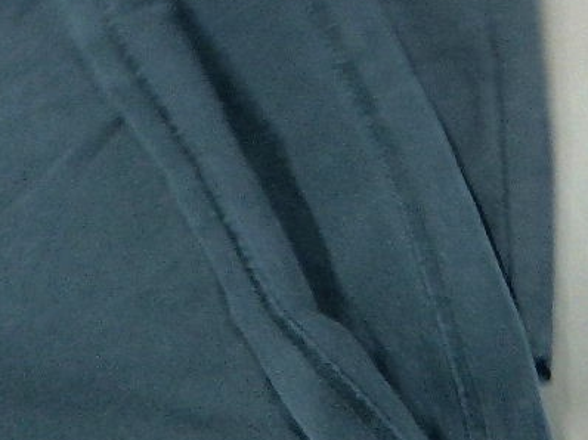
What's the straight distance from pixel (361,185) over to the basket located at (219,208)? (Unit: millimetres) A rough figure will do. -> not visible
What's the depth to the cloth located at (22,276)? (Unit: millimetres) A rough figure will do. -> 238
In the actual world, pixel (262,313) is how far from pixel (114,421)? (Unit: millimetres) A rough figure will do. -> 61
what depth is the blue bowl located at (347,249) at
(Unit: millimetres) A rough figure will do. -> can't see any blue bowl
